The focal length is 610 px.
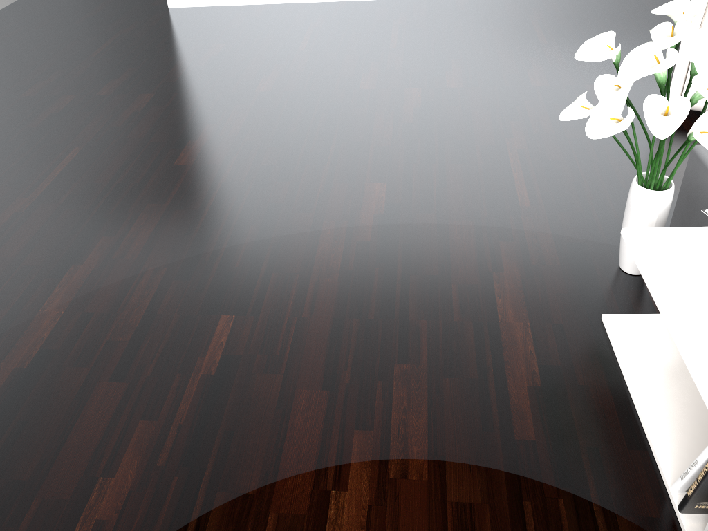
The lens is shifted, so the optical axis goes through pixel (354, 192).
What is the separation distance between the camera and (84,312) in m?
1.85

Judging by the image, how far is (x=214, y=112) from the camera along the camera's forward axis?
2.94 metres

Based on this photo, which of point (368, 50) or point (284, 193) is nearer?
point (284, 193)

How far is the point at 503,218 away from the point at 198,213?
1097mm

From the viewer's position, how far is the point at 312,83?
315cm

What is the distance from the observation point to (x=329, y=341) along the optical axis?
66.3 inches

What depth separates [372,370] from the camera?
5.22ft

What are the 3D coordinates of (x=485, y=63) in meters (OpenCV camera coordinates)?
(0.69, -0.68, 3.22)

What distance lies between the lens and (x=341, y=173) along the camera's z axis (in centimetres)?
240

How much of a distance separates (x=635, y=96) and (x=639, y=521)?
80.1 inches

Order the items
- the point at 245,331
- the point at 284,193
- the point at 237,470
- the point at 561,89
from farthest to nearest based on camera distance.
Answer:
the point at 561,89 > the point at 284,193 > the point at 245,331 > the point at 237,470

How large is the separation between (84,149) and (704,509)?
2554 millimetres

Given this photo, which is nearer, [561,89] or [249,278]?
[249,278]

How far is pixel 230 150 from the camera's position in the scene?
8.59 ft

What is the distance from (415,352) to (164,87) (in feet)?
7.27

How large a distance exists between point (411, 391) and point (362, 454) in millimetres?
208

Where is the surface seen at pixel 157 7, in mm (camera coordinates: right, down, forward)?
(-1442, -1362, 4478)

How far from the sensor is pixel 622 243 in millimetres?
1788

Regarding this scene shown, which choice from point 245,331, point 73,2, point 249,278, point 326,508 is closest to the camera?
point 326,508

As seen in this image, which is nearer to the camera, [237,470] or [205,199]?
[237,470]

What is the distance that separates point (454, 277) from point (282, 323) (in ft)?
1.77

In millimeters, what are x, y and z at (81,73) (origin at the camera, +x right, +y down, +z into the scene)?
(-1554, -679, 3478)

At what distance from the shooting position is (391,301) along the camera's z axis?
1.79 m
